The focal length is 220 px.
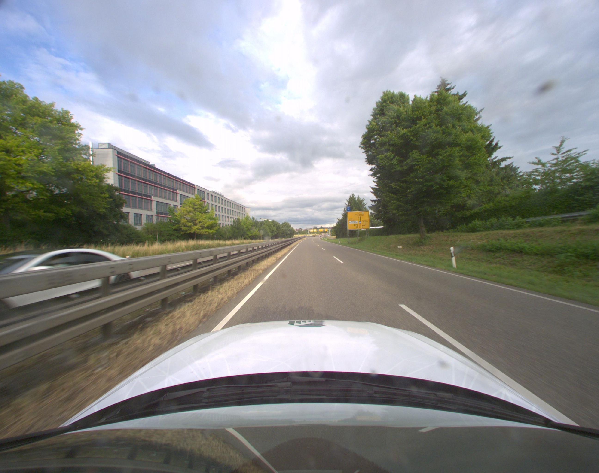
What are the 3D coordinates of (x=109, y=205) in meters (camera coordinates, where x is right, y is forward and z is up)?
(-22.83, 26.37, 3.47)

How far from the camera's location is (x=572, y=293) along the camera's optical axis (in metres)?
5.36

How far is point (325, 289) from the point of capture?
6228 mm

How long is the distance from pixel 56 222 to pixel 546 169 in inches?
1747

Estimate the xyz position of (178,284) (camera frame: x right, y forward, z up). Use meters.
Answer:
(-2.52, 4.49, -0.98)

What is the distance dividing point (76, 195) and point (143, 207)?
1216 inches

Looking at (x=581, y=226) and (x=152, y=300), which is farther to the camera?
(x=581, y=226)

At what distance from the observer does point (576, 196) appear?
14187 millimetres

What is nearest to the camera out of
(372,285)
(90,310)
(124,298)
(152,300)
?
(90,310)

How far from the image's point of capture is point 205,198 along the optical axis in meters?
78.2

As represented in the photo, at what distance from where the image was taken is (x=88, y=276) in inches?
113

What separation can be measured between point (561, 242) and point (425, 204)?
28.1ft

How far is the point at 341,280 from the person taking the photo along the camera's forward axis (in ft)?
25.3

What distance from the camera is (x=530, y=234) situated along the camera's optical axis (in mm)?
11693

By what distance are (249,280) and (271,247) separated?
9.85m

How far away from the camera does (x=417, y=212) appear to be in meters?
19.7

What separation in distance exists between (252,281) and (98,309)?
502cm

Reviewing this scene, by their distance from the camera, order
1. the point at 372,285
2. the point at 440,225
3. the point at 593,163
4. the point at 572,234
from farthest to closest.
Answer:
the point at 440,225
the point at 593,163
the point at 572,234
the point at 372,285

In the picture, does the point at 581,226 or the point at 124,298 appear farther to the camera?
the point at 581,226

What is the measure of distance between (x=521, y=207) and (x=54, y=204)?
41.9 m

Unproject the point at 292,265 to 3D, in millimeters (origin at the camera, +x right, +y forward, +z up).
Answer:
(-599, 11679, -1575)

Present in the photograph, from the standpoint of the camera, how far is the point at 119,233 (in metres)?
26.4
